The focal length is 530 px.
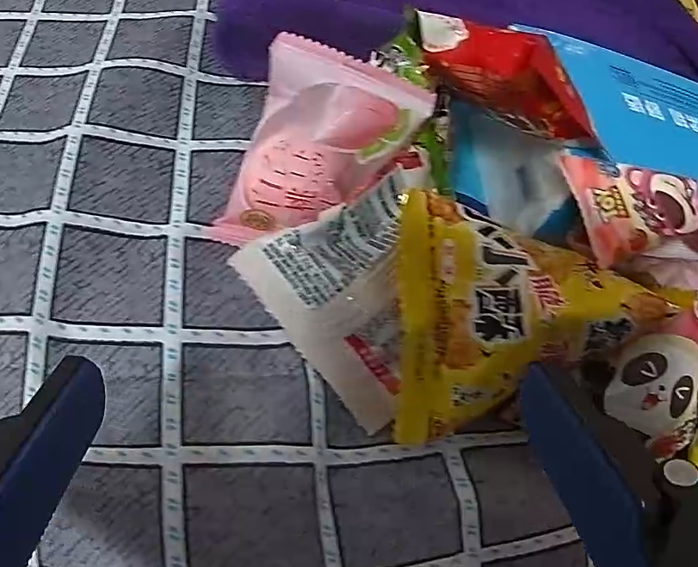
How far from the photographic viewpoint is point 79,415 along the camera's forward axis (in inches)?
3.77

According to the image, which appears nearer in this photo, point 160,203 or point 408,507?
point 408,507

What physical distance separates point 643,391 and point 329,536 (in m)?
0.10

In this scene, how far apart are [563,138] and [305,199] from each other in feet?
0.28

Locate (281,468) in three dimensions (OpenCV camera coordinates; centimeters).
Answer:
(-1.8, 5.2, 14.2)

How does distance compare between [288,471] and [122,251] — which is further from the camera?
[122,251]

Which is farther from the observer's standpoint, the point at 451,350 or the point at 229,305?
the point at 229,305

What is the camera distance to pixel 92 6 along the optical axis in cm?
21.2

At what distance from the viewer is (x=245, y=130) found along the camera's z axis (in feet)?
0.66

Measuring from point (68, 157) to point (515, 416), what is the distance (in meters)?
0.18

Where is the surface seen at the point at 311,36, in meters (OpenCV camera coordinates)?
(-0.014, -0.101, 0.200)

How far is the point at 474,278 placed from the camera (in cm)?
13.8

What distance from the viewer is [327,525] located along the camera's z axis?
137 millimetres

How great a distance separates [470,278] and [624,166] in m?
0.07

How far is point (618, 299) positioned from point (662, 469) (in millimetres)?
66

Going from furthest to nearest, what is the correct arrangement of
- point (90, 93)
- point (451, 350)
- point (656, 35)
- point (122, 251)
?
point (656, 35) → point (90, 93) → point (122, 251) → point (451, 350)

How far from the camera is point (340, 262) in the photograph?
6.02 inches

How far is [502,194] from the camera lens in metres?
0.20

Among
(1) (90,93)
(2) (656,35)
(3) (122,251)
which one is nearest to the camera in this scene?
(3) (122,251)

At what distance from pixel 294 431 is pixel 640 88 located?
0.19 meters

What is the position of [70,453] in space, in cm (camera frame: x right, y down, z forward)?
(-5.3, 3.5, 9.0)

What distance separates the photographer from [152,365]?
5.85 inches

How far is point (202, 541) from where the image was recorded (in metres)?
0.12
